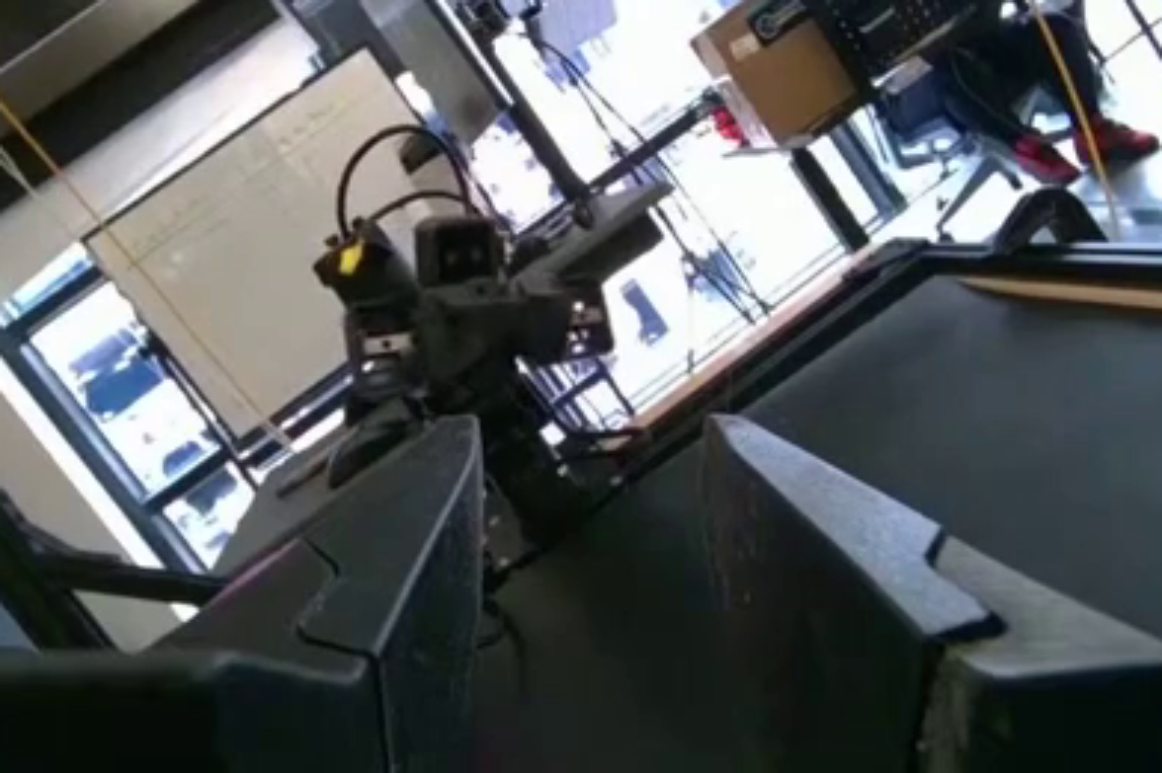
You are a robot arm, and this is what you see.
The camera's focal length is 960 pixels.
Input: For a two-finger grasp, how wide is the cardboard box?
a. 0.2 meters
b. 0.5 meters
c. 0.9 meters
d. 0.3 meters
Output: d
